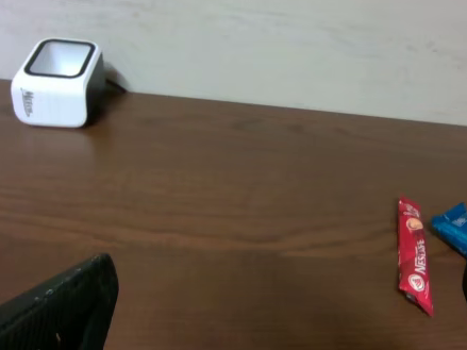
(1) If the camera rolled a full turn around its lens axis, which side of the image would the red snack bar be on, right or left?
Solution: right
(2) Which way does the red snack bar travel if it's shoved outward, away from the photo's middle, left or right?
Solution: right
